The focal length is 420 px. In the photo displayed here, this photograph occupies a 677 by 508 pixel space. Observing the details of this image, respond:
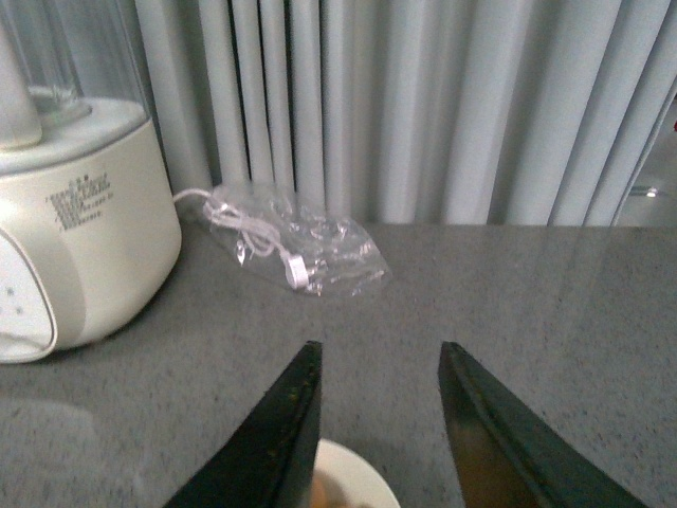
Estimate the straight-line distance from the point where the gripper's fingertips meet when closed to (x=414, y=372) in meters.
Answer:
0.262

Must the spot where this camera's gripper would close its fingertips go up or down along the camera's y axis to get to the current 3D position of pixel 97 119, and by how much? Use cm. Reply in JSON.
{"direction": "up", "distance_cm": 14.4}

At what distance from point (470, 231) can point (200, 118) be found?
1.252ft

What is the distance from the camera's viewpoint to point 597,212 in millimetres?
572

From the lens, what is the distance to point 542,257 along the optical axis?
506 mm

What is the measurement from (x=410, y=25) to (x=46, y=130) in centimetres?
36.7

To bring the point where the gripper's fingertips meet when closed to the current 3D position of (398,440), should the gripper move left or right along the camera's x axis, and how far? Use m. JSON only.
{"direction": "right", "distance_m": 0.033}

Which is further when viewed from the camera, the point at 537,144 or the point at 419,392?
the point at 537,144

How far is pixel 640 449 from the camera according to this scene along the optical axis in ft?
0.935

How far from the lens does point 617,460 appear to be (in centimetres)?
27.8

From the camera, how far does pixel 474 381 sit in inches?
3.22

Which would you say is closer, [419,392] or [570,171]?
[419,392]

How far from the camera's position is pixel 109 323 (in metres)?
0.351

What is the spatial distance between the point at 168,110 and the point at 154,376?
1.055 feet

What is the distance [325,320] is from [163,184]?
0.208 m

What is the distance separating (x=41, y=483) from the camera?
26.5 cm

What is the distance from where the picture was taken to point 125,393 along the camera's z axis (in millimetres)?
327

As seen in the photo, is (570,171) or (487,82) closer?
(487,82)

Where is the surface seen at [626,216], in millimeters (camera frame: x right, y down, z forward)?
(407, -61, 591)

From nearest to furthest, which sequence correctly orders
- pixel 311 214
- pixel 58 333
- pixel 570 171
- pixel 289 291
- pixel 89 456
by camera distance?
pixel 89 456
pixel 58 333
pixel 289 291
pixel 311 214
pixel 570 171

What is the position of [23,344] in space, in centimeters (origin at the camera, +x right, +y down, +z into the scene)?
(-23.9, 6.5, 31.7)

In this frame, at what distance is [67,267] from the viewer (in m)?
0.301

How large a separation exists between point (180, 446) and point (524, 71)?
0.518 meters

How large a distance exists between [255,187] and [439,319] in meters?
0.287

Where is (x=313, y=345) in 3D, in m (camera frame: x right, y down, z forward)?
(-0.006, 0.020, 0.098)

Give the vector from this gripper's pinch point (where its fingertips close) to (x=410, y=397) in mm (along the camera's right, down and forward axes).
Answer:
(47, 84, 224)

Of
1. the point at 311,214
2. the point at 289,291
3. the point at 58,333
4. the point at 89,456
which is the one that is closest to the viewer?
the point at 89,456
